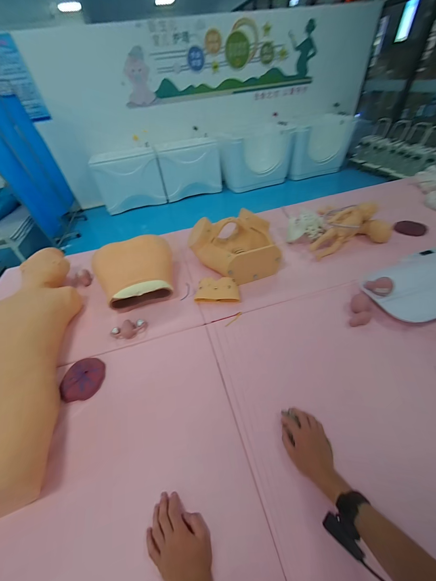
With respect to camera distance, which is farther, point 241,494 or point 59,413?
point 59,413

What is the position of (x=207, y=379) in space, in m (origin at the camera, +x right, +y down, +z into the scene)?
(-0.035, 0.293, 0.749)

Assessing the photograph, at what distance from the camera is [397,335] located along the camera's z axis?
2.498 feet

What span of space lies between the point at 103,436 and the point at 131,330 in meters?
0.336

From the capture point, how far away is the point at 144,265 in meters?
0.970

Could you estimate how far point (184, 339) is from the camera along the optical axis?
0.861m

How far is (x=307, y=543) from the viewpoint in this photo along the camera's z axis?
447 mm

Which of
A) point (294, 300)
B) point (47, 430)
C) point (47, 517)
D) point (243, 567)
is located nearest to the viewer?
point (243, 567)

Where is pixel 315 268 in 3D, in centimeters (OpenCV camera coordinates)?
(48.9, -10.8, 113.4)

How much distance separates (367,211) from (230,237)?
2.360 ft

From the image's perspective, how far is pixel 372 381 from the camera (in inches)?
34.49

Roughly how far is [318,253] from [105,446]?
1.135 metres

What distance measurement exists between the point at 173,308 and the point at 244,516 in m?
0.674

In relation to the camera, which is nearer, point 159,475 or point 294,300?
point 159,475

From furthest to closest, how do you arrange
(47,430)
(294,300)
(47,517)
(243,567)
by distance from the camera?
1. (294,300)
2. (47,430)
3. (47,517)
4. (243,567)

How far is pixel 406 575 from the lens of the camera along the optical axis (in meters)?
0.352

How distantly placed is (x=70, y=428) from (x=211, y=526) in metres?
0.455

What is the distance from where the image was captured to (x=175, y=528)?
0.468m

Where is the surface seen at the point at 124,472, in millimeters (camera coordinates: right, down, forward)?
(-256, 497, 618)

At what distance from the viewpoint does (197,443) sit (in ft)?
2.113

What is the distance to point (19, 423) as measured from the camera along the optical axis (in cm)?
58.4

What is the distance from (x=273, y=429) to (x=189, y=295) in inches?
23.17

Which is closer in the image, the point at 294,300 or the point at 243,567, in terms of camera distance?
the point at 243,567
